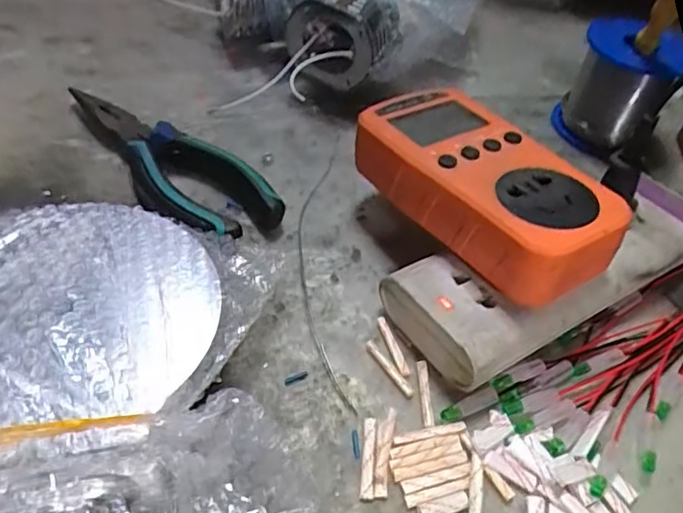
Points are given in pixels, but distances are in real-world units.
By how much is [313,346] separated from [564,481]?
0.114 m

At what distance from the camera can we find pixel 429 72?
0.436m

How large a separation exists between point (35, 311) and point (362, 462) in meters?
0.132

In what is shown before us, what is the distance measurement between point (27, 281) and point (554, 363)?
219 mm

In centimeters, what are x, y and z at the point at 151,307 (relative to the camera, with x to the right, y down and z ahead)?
(-7.3, 2.0, 22.7)

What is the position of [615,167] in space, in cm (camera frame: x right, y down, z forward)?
(13.2, -4.3, 28.5)

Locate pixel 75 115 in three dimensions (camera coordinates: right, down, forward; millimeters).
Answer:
(-159, -84, 352)

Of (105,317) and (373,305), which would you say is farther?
(373,305)

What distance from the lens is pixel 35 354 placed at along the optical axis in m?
0.205

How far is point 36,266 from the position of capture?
0.751 ft

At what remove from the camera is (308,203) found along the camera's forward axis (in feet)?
1.068

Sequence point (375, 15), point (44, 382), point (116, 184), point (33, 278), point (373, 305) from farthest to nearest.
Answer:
1. point (375, 15)
2. point (116, 184)
3. point (373, 305)
4. point (33, 278)
5. point (44, 382)

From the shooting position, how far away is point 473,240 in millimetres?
250

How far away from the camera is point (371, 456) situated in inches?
8.93

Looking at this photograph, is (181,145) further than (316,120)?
No

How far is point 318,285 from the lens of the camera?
0.942ft

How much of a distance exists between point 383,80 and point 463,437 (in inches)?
10.50

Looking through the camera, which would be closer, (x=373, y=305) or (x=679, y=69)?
(x=373, y=305)

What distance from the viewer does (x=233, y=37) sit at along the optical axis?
428 mm

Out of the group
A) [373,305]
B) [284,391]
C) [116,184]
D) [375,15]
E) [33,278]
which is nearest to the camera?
[33,278]

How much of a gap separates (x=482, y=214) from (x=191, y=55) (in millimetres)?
268

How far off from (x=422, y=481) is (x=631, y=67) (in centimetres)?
28.2

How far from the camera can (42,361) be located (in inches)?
7.99
